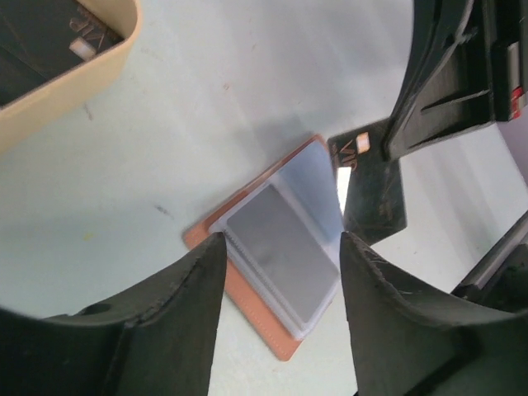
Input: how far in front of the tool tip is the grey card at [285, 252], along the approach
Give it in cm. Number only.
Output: 4.4
